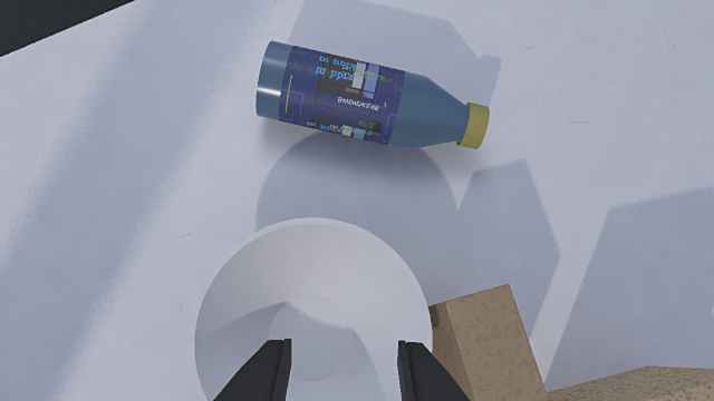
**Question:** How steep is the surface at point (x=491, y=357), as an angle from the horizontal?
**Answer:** 0 deg.

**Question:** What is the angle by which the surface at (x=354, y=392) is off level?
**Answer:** 52 deg.

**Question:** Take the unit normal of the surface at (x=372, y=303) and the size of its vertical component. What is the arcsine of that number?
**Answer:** 38 deg.

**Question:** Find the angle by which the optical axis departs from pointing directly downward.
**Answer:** 17 deg.

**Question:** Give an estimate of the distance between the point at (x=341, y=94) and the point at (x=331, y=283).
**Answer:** 12 centimeters.

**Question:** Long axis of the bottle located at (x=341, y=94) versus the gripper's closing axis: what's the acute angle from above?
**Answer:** 10 deg.

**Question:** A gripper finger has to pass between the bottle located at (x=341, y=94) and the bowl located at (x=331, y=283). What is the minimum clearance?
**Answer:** 7 centimeters.

